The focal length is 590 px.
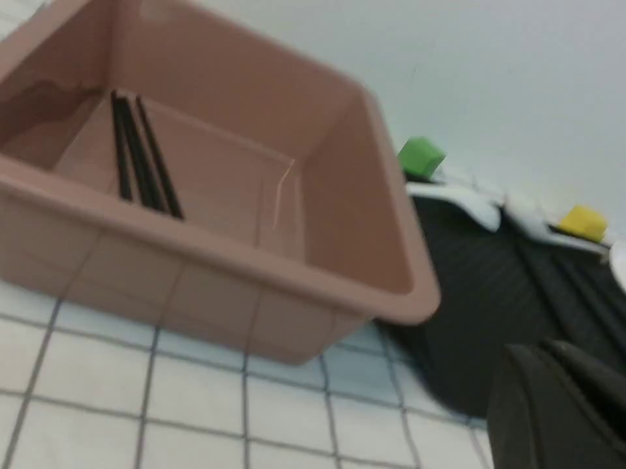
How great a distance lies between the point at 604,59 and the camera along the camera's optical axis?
63.5cm

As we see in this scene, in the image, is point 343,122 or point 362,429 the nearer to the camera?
point 362,429

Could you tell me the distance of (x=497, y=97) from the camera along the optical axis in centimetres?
65.0

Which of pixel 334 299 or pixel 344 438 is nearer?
pixel 334 299

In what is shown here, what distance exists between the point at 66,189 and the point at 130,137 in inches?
8.25

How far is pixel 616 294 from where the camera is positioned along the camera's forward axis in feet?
2.008

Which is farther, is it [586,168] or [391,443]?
[586,168]

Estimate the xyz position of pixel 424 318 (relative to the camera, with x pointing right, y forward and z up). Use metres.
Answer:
(0.050, 0.263, -0.038)

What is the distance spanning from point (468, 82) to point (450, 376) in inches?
14.83

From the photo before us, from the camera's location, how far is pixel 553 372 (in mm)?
102

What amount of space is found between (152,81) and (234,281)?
0.874 feet

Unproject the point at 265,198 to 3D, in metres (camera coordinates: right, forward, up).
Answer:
(-0.036, 0.446, 0.027)

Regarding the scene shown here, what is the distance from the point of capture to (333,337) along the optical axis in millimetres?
289

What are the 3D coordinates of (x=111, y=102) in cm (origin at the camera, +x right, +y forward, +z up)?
(-15.2, 44.5, 10.0)

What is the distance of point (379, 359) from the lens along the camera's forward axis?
0.359m

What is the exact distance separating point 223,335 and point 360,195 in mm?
138

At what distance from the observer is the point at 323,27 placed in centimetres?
58.2

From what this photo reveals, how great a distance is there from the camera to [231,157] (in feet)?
1.542

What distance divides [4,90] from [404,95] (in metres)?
0.451

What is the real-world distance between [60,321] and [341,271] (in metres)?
0.156

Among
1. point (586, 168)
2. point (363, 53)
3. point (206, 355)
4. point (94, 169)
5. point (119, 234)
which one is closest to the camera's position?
point (119, 234)

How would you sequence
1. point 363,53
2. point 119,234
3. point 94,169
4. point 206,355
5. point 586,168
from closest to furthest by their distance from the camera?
point 119,234
point 206,355
point 94,169
point 363,53
point 586,168

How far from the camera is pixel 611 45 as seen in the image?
626mm
